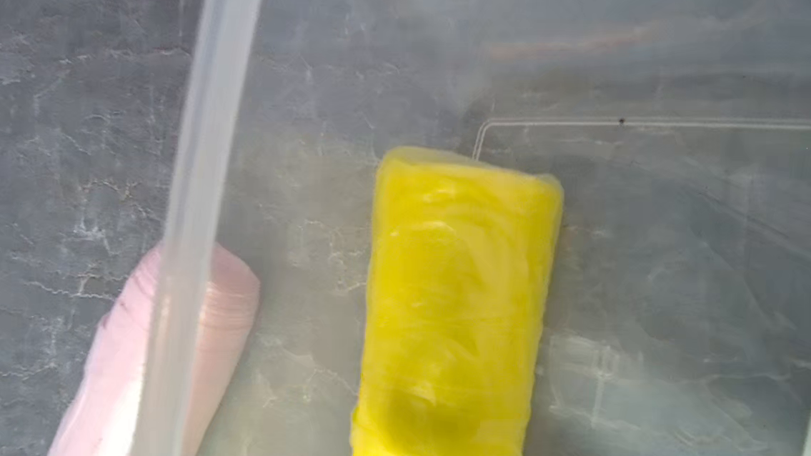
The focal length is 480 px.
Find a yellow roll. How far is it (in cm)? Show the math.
Position in the image: (464, 220)
Endpoints: (352, 426), (521, 444)
Size in the image = √((521 - 352)² + (444 - 426)²) = 170 px
Actual size ≈ 4.2 cm
Distance = focal length · actual size / size in the image = 480 · 4.2 / 170 = 11.9 cm
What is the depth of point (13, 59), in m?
0.296
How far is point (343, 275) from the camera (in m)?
0.181
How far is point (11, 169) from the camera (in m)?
0.292
